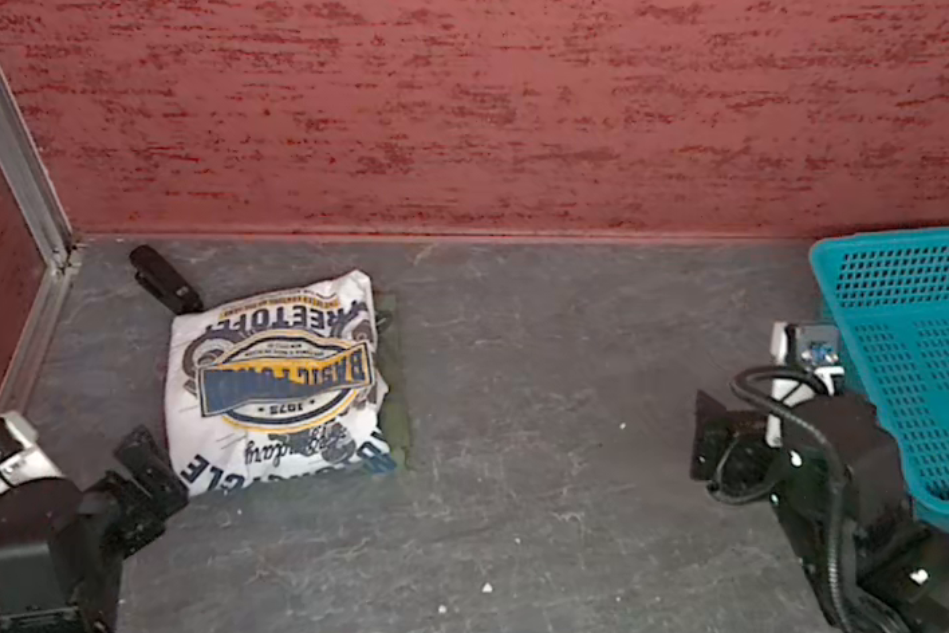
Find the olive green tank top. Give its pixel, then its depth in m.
(385, 309), 1.132 m
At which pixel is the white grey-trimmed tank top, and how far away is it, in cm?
(264, 384), 99.5 cm
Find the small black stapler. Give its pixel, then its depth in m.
(152, 272), 1.163 m
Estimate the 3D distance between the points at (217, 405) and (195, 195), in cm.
34.7
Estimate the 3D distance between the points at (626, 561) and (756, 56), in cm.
56.0
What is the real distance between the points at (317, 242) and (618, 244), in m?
0.387
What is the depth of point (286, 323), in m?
1.056
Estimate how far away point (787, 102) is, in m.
1.113
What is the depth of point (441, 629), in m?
0.915
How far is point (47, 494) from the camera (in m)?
0.610
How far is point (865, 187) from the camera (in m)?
1.203
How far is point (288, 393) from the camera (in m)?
1.000
